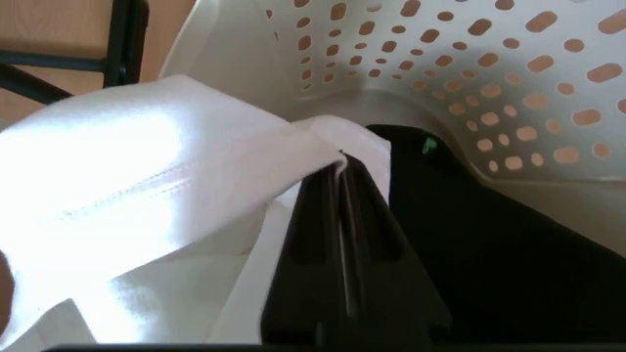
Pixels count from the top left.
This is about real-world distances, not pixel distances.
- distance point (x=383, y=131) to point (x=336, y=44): 15 cm
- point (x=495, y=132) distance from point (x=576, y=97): 11 cm
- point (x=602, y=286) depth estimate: 20 cm
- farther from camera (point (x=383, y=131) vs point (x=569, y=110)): point (x=383, y=131)
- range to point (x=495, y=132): 40 cm
